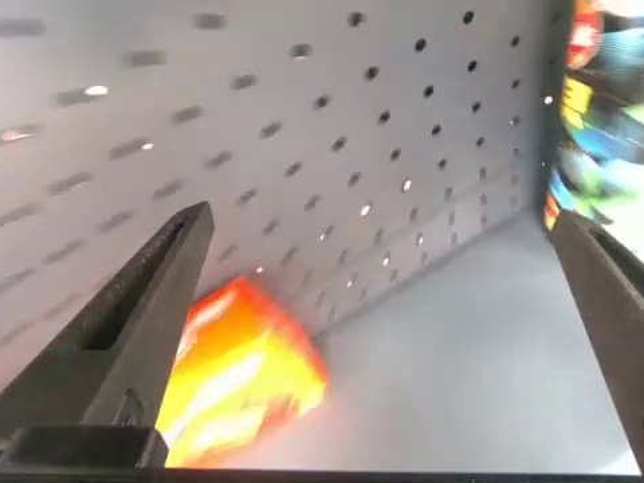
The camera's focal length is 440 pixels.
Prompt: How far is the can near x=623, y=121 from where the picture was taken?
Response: Approximately 7.2 inches

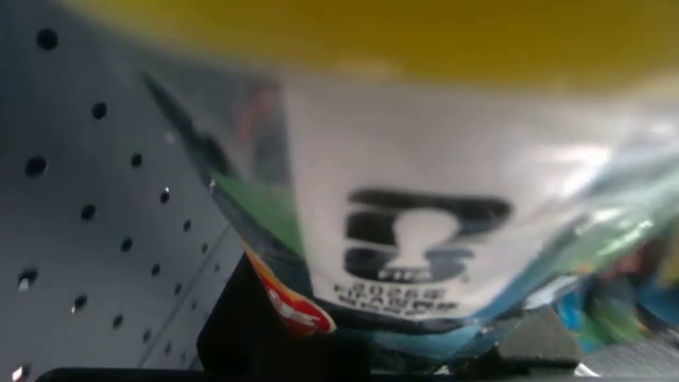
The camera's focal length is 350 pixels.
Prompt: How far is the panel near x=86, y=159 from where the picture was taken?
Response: Approximately 4.5 inches

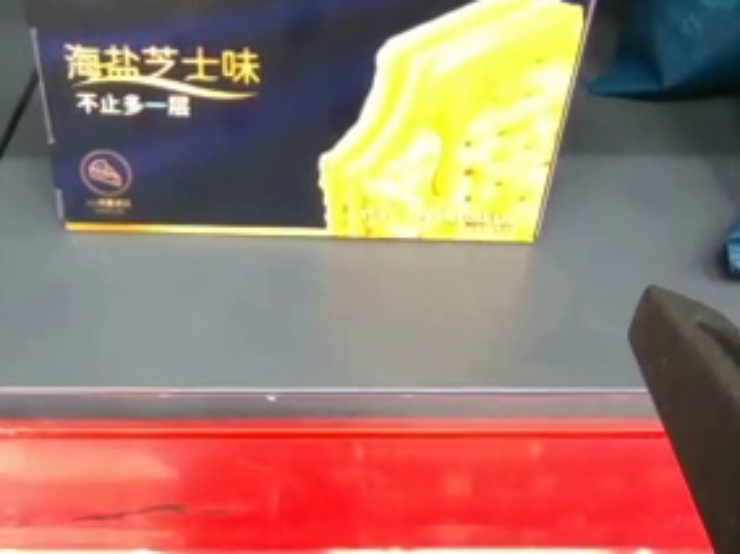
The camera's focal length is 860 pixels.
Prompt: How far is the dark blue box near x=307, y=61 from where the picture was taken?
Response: Approximately 11.4 inches

